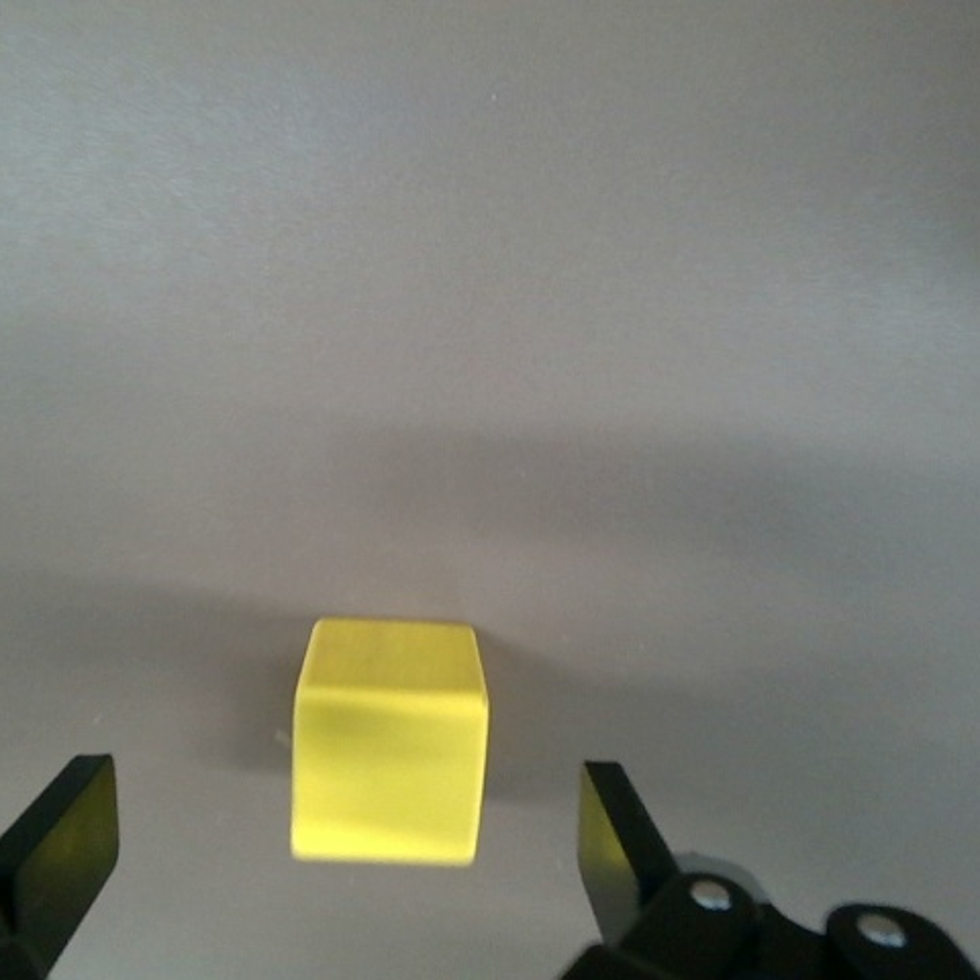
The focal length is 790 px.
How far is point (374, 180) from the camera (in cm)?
21.6
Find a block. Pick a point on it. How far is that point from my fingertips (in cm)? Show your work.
Where the fingertips would meet: pixel (355, 780), depth ≈ 16.4 cm
Block: pixel (386, 742), depth ≈ 19.6 cm
Ahead = object depth − fingertip depth = 19.6 − 16.4 = 3.2 cm
Right of the fingertips ≈ 0.6 cm
Down from the fingertips ≈ 0.2 cm
Distance = √(ahead² + right² + down²) = √(3.2² + 0.6² + 0.2²) = 3.3 cm
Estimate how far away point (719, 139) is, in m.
0.211
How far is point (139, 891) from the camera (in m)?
0.268
